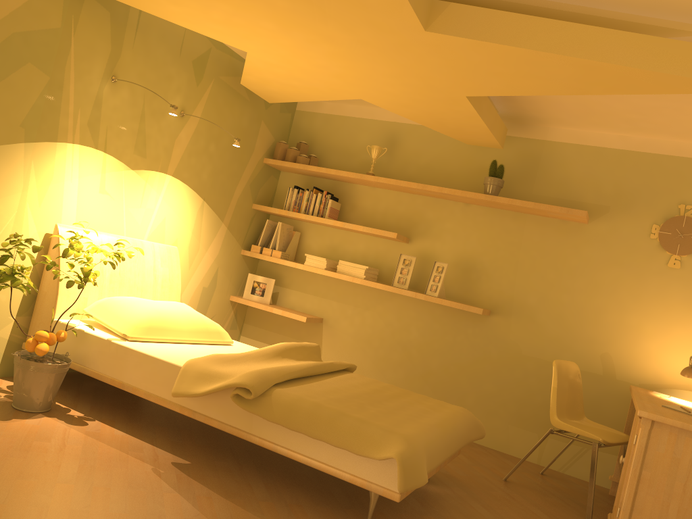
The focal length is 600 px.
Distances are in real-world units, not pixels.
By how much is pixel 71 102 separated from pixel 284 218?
225 centimetres

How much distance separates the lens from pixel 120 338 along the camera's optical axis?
317cm

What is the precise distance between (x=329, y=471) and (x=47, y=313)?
1.85 m

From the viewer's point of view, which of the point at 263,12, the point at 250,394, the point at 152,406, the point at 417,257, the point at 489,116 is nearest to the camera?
the point at 250,394

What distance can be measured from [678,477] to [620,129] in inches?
95.4

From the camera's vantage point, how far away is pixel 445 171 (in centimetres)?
474

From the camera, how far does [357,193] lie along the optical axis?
503 cm

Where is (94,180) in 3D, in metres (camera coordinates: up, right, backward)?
(0.47, -1.50, -3.57)

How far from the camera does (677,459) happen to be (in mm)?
2640

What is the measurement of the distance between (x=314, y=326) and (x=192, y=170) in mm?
1637

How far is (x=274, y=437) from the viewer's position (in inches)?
104

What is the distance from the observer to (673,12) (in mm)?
2529

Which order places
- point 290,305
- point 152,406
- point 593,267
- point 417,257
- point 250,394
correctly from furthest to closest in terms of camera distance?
1. point 290,305
2. point 417,257
3. point 593,267
4. point 152,406
5. point 250,394

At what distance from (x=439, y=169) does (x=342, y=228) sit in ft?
2.96

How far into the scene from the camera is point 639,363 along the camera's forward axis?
13.2 feet

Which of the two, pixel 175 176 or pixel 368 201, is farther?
pixel 368 201

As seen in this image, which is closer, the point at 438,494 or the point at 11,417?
the point at 11,417

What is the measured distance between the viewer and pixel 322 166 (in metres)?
5.19

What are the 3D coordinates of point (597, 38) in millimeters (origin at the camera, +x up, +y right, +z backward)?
(957, 1092, -2599)

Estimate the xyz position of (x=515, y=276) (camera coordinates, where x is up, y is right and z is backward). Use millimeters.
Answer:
(-122, 1251, -4430)

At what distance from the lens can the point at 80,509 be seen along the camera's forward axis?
6.81 ft

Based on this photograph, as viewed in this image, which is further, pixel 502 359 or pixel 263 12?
pixel 502 359

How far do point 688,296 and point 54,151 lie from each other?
4.02 m
